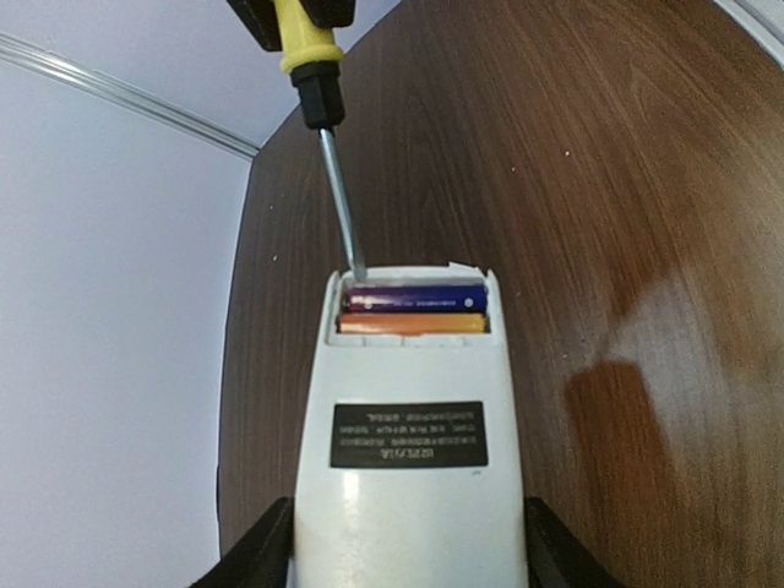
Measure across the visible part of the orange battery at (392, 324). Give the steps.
True size ~ 4.2 cm
Edges: (339, 324), (484, 324)
Apparent size = 484 - 339 = 145 px
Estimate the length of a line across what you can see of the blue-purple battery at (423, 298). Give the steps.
True size ~ 4.4 cm
Edges: (346, 298), (486, 298)
Apparent size = 486 - 346 = 140 px
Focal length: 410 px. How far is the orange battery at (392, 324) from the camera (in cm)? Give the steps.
Distance = focal length * true size / apparent size = 410 * 4.2 / 145 = 11.9 cm
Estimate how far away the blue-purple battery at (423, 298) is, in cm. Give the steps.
Distance = focal length * true size / apparent size = 410 * 4.4 / 140 = 12.9 cm
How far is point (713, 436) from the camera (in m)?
0.144
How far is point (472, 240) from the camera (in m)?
0.285
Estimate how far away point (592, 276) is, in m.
0.213
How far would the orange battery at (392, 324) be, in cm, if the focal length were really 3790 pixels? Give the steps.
Distance = focal length * true size / apparent size = 3790 * 4.2 / 145 = 109.8 cm
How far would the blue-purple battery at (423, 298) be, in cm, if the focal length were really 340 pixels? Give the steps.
Distance = focal length * true size / apparent size = 340 * 4.4 / 140 = 10.7 cm
